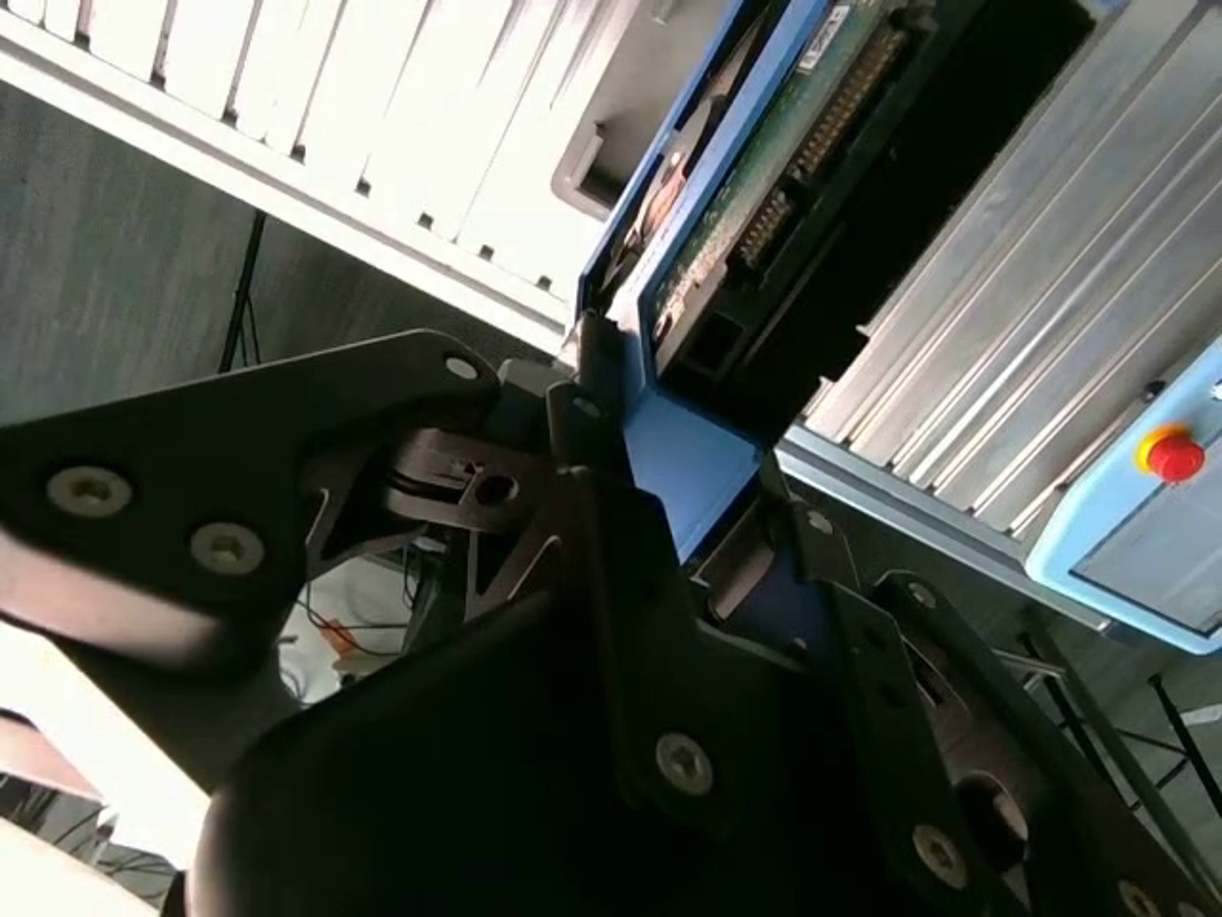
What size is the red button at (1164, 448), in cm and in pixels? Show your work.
Real span ~ 3.6 cm
Opposite edges: (1152, 430), (1185, 479)
Apparent span = sqrt((1185 - 1152)**2 + (479 - 430)**2) = 59 px
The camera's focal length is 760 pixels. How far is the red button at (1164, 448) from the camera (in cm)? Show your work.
Depth = focal length * real span / apparent span = 760 * 3.6 / 59 = 46.4 cm
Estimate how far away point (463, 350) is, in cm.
11.3
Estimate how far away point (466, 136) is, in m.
0.424
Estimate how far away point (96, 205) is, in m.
1.190
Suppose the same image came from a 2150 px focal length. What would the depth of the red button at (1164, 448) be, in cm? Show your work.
Depth = focal length * real span / apparent span = 2150 * 3.6 / 59 = 131.2 cm
